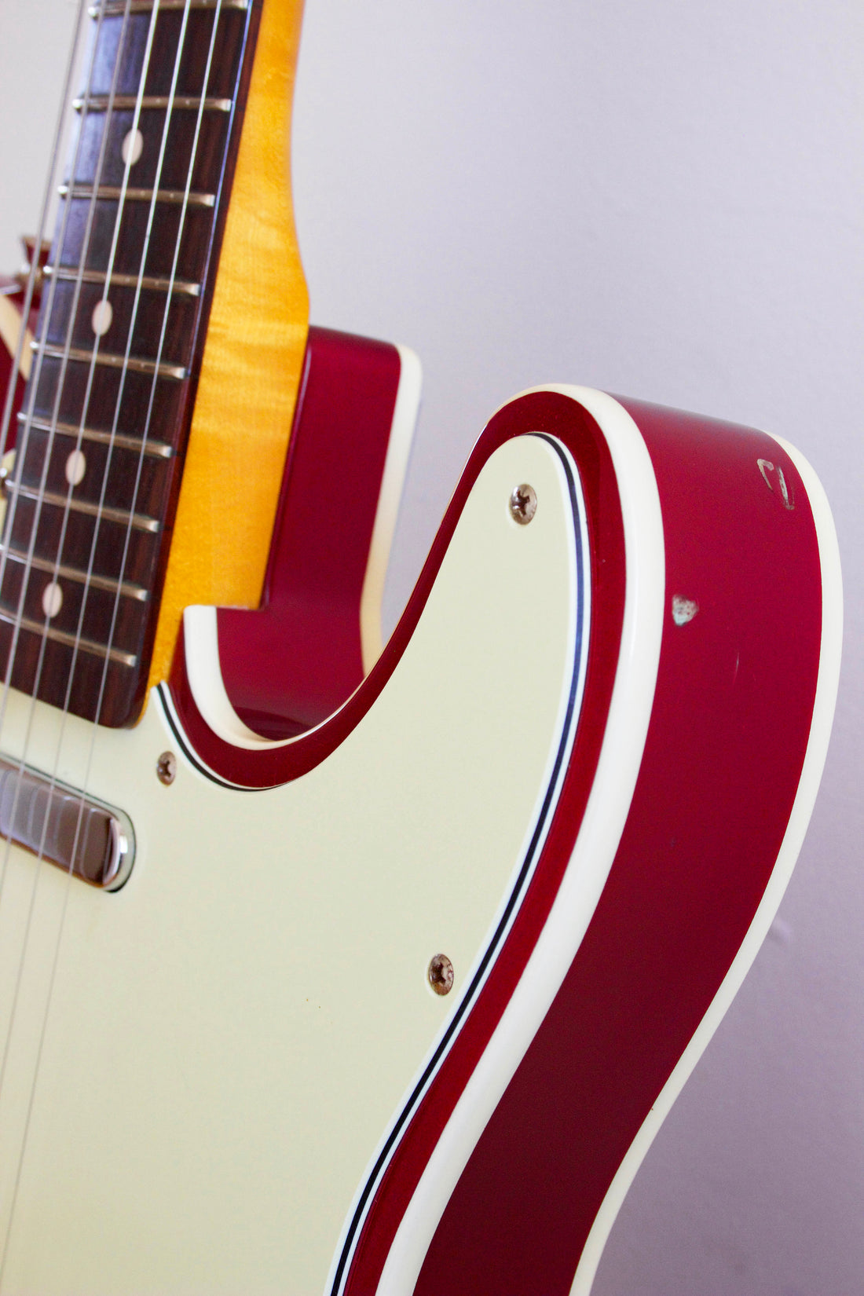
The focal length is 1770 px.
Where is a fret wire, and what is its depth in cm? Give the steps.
Position in the image: (151, 103)
Edge pixels: (73, 103), (233, 104)
Apparent size = sqrt((233 - 73)^2 + (104 - 103)^2) = 160 px
Physical size: about 4.2 cm
Depth = focal length * physical size / apparent size = 1770 * 4.2 / 160 = 46.5 cm
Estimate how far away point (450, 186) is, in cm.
63.6
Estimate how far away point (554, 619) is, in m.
0.365
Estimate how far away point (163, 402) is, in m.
0.458
